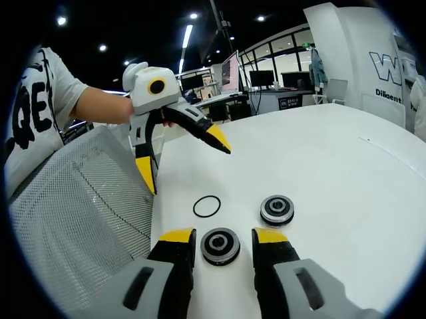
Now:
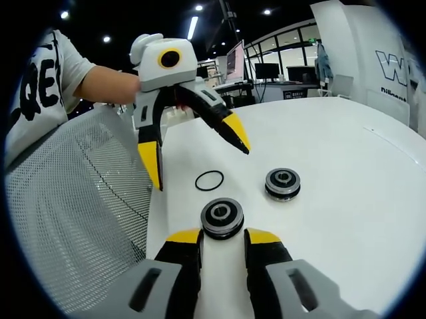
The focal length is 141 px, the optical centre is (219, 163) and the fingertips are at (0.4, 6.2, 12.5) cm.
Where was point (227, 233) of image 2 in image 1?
[225, 261]
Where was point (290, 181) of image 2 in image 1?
[284, 210]
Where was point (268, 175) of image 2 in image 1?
[263, 203]
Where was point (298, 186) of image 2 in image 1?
[292, 213]
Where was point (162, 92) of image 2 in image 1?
[152, 113]
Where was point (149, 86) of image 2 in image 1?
[141, 110]
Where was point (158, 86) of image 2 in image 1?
[149, 109]
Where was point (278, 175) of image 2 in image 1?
[272, 204]
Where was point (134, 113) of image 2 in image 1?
[130, 134]
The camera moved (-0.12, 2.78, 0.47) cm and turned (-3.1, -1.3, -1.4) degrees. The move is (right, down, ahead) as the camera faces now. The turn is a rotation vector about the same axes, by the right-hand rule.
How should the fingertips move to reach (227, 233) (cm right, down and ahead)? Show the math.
In image 1: (225, 261)
Lens distortion: too large to triangulate
Depth ≈ 11.6 cm
Right of the camera ≈ 0.7 cm
Down from the camera ≈ 6.4 cm
From the fingertips = (right, down, depth) − fingertips = (0.7, 6.4, 11.6) − (0.4, 6.2, 12.5) = (0.3, 0.2, -0.9) cm
Between the fingers? yes
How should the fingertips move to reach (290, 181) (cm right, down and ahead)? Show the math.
In image 1: (284, 210)
Lens distortion: too large to triangulate
Depth ≈ 14.2 cm
Right of the camera ≈ 7.9 cm
Down from the camera ≈ 2.1 cm
From the fingertips = (right, down, depth) − fingertips = (7.9, 2.1, 14.2) − (0.4, 6.2, 12.5) = (7.5, -4.1, 1.7) cm
Between the fingers? no
